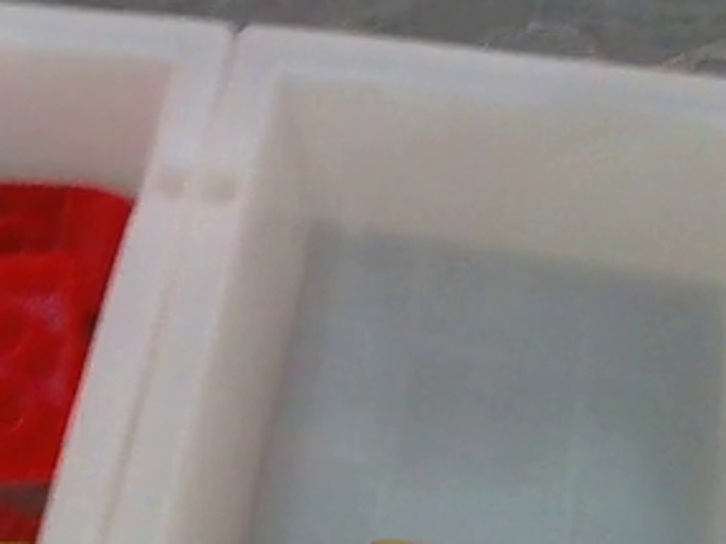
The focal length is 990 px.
Prompt: Of the two, point (651, 449) and point (261, 213), which one is farther back?
Response: point (651, 449)

Prompt: Depth check: is point (595, 77) in front of point (259, 441) from the camera's point of view?
Response: Yes.

Prompt: From this vantage point, how far off is point (598, 183) in cm? Number only.
Response: 20.5

